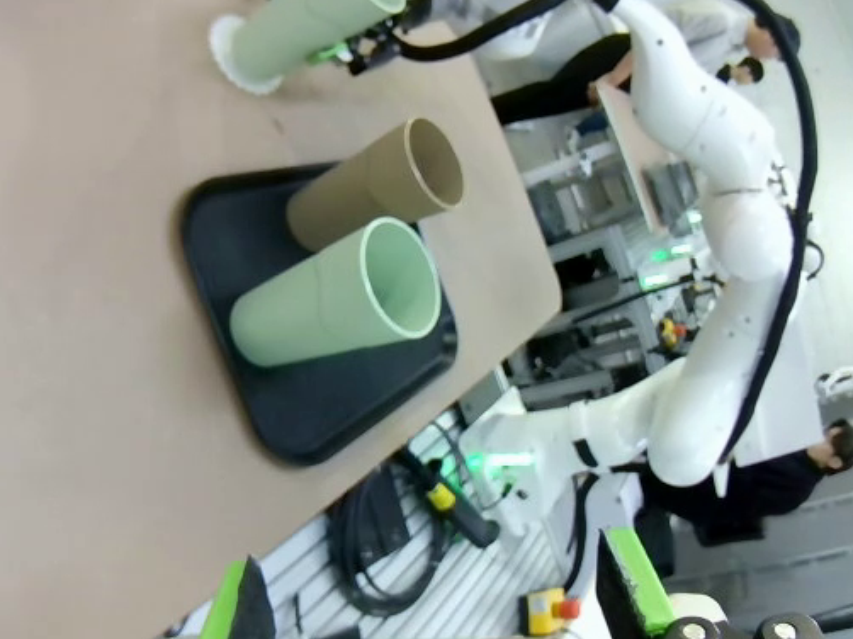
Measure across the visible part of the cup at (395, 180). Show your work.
Physical size ~ 16.9 cm
Edges: (292, 232), (453, 152)
Size in pixels = sqrt((453 - 292)**2 + (232 - 152)**2) = 180 px
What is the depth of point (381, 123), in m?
0.761
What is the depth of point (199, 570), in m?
0.419
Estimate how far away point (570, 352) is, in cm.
272.0
